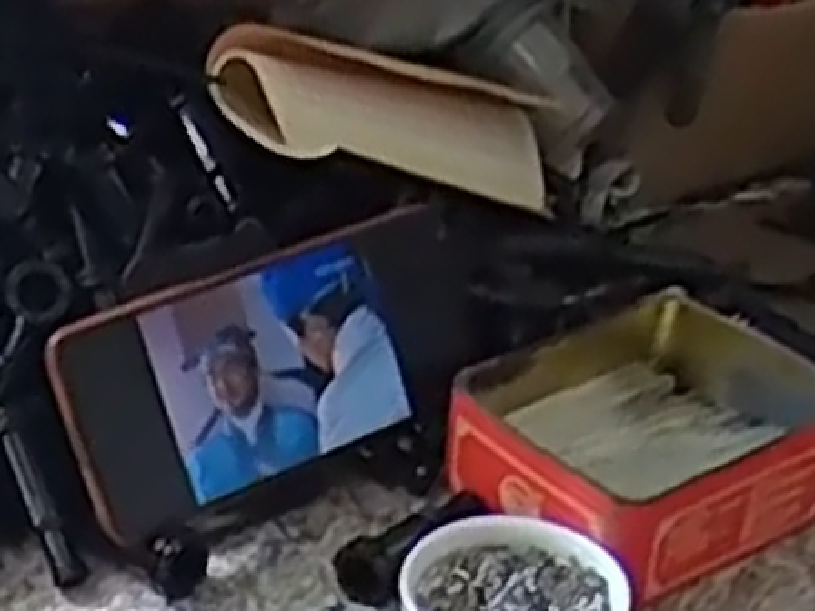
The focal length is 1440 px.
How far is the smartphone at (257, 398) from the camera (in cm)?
51.9
